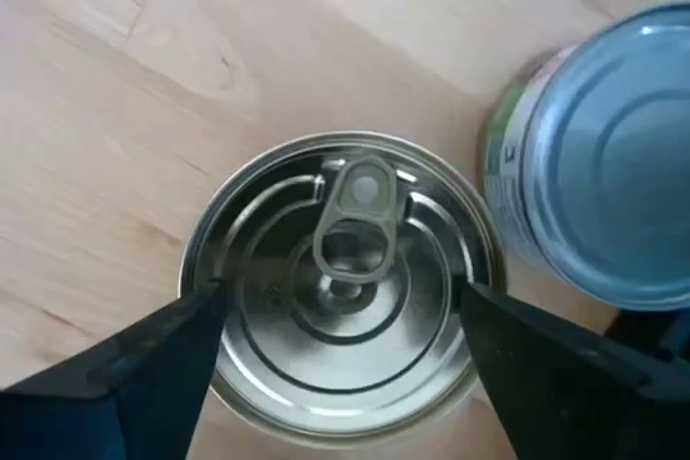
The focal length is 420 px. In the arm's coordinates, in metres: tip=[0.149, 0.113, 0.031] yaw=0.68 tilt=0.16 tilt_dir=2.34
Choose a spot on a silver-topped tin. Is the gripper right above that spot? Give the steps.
Silver-topped tin: at (617, 160)
Spot straight below the gripper: (339, 247)
Error right in the picture ≈ 0.082 m
Error up in the picture ≈ 0.036 m
Picture right, in the arm's axes = (cos(yaw), sin(yaw)) = (cos(0.68), sin(0.68)) = (0.778, 0.629)
Picture up, in the arm's axes = (-sin(yaw), cos(yaw)) = (-0.629, 0.778)
Move = error right * picture right + error up * picture up = 0.082 * (0.778, 0.629) + 0.036 * (-0.629, 0.778) = (0.041, 0.080) m
Goal = tip + move = (0.149, 0.113) + (0.041, 0.080) = (0.190, 0.193) m
Length of the move = sqrt(0.041^2 + 0.080^2) = 0.090 m
Lined up (within 0.02 m)? 0.090 >= 0.02, so no
